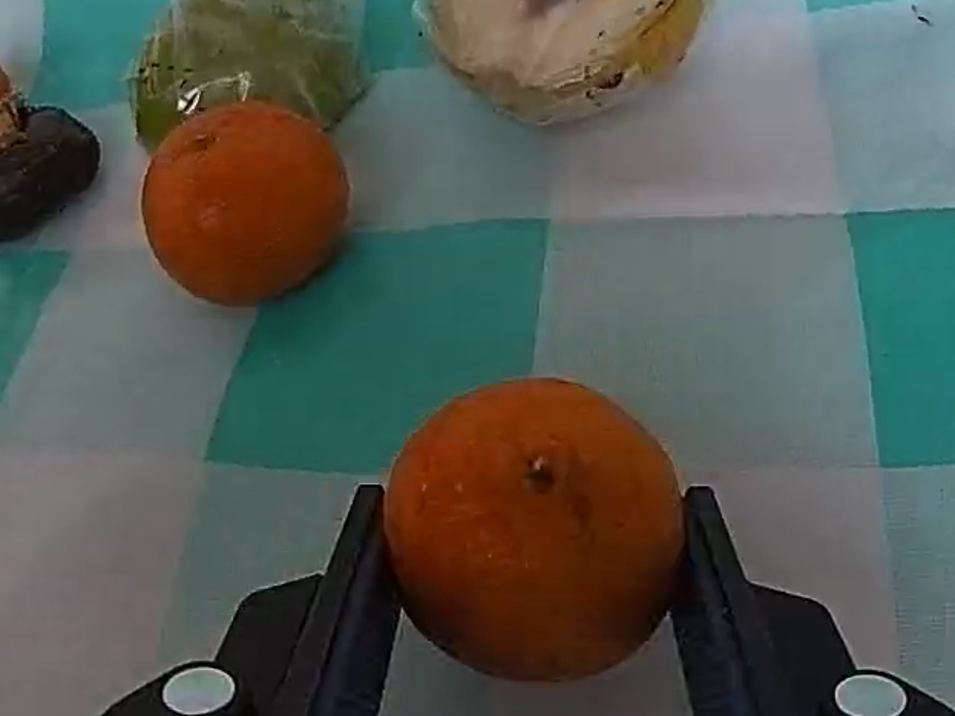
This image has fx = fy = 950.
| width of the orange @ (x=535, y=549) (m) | 0.035 |
